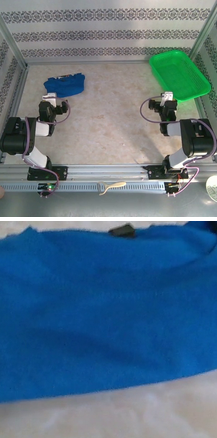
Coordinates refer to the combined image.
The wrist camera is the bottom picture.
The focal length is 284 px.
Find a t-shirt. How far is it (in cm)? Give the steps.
Location: (137, 308)
Endpoints: (134, 237), (150, 383)
Span in the image = sqrt((150 - 134)**2 + (383 - 237)**2) = 147 px
True span ~ 9.6 cm
Distance = focal length * true span / span in the image = 284 * 9.6 / 147 = 18.5 cm
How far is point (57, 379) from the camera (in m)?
0.162
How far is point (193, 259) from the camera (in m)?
0.190
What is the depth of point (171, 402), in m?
0.179
